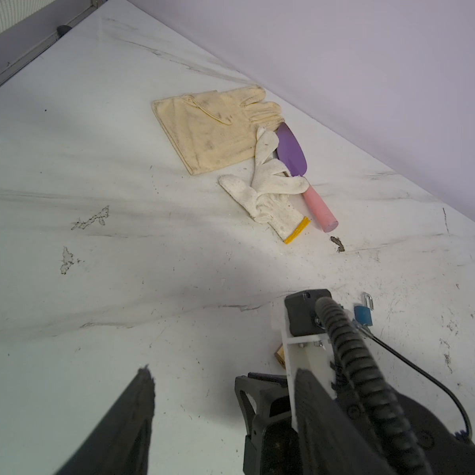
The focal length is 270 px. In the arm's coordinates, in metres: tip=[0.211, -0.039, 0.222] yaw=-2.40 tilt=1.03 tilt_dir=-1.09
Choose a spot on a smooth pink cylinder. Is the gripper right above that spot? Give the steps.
Smooth pink cylinder: at (328, 223)
Where the gripper would land: (143, 393)
Gap right in the picture ≈ 0.244 m
Gap up in the picture ≈ 0.213 m
Picture right, in the arm's axes = (cos(yaw), sin(yaw)) = (cos(-2.40), sin(-2.40)) = (-0.737, -0.675)
Picture up, in the arm's axes = (-sin(yaw), cos(yaw)) = (0.675, -0.737)
Move = gap right × picture right + gap up × picture up = 0.244 × (-0.737, -0.675) + 0.213 × (0.675, -0.737) = (-0.036, -0.322) m
New position = tip + move = (0.211, -0.039) + (-0.036, -0.322) = (0.175, -0.361) m
Length of the move = √((-0.036)² + (-0.322)²) = 0.324 m
Lined up (within 0.02 m)? 0.324 ≥ 0.02, so no
